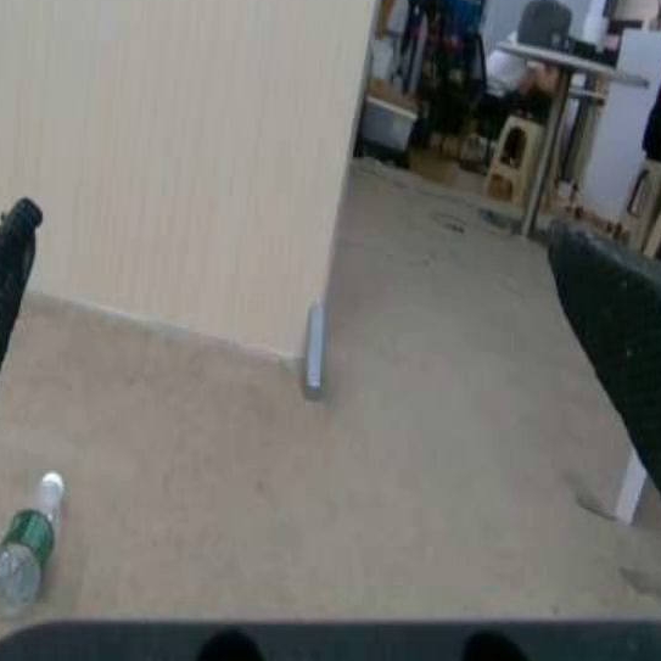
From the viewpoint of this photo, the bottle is 0.682 m away.
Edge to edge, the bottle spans 0.057 m.
